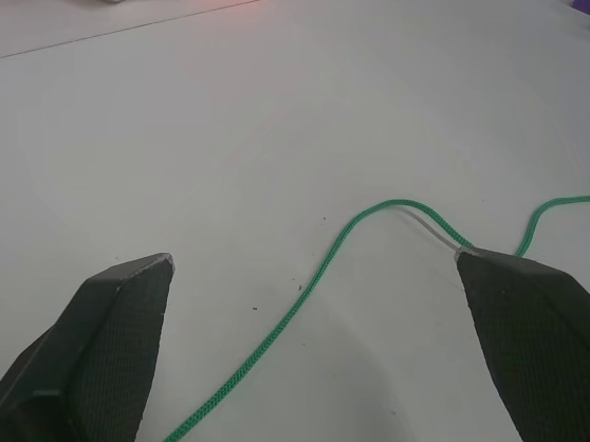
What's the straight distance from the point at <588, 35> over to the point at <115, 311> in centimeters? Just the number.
49.8
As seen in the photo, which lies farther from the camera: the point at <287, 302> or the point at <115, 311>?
point at <287, 302>
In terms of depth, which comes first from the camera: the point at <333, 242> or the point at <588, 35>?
point at <333, 242>
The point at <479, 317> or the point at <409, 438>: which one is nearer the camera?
point at <479, 317>
